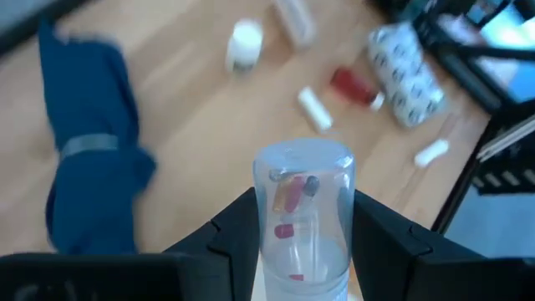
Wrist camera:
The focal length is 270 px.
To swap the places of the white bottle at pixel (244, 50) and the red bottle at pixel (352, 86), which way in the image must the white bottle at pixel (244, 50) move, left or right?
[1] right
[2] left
[1]
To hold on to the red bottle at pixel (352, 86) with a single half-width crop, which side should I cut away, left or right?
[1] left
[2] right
[1]
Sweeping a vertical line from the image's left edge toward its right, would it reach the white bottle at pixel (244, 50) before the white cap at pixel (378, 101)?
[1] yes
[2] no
[1]
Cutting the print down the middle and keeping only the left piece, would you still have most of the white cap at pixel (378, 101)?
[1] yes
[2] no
[2]
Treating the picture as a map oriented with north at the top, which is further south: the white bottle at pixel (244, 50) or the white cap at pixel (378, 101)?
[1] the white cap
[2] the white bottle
[1]
